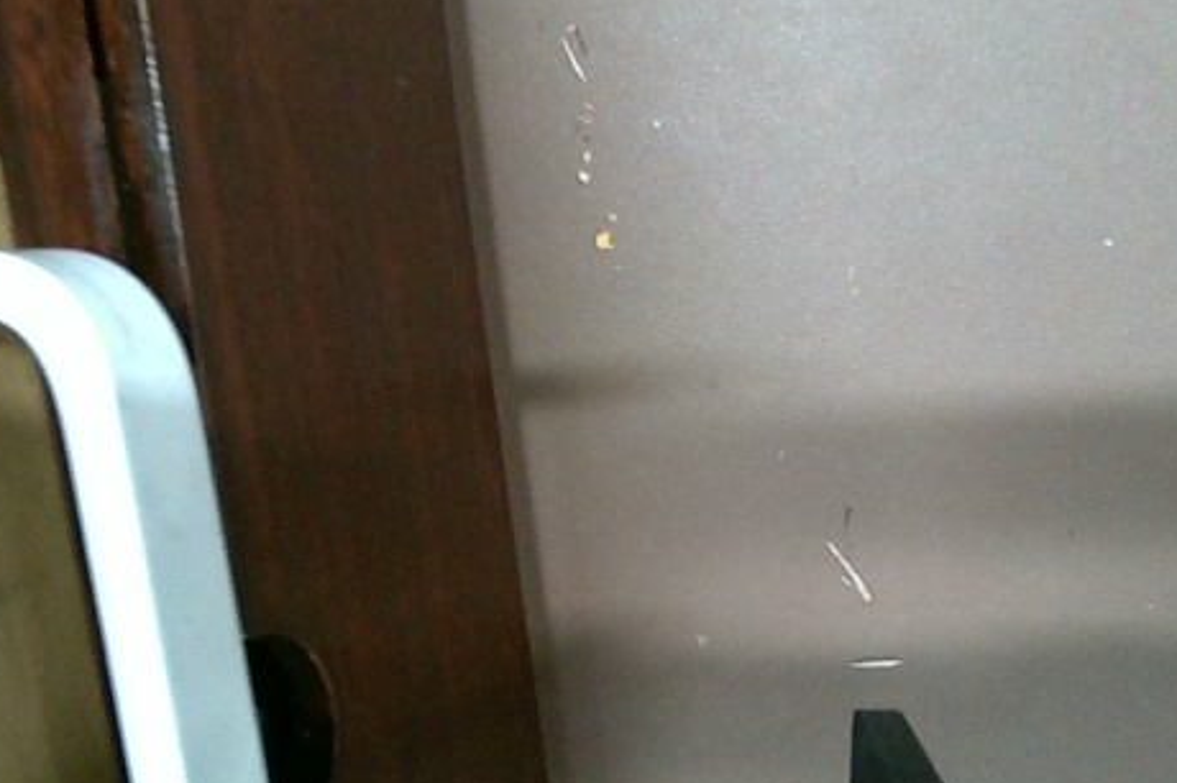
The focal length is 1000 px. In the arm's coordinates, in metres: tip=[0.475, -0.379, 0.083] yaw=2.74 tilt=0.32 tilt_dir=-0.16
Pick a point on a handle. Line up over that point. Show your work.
Handle: pixel (101, 336)
Spot straight below the gripper: (695, 547)
Offset right in the image ≈ -0.024 m
Offset up in the image ≈ 0.075 m
Image right, in the arm's axes = (cos(yaw), sin(yaw)) = (cos(2.74), sin(2.74)) = (-0.920, 0.391)
Image up, in the arm's axes = (-sin(yaw), cos(yaw)) = (-0.391, -0.920)
Move = offset right · image right + offset up · image up = -0.024 · (-0.920, 0.391) + 0.075 · (-0.391, -0.920) = (-0.007, -0.078) m
New position = tip + move = (0.475, -0.379) + (-0.007, -0.078) = (0.468, -0.457) m
Length of the move = √((-0.007)² + (-0.078)²) = 0.078 m
Already lined up (within 0.02 m)? 0.078 ≥ 0.02, so no
